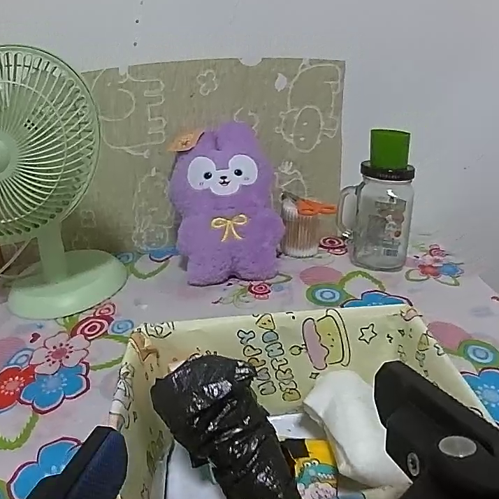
> Is the purple plush toy too wide for a parallel gripper with a 5 cm stroke?
Yes.
> The spot occupied by the green lid at x=386, y=142 is where the purple plush toy at x=230, y=230 needs to end up; what move in the camera's left/right, up/down and forward/back directions gets it there? Answer in cm.
Right: 19.3 cm, up: 11.3 cm, back: 1.9 cm.
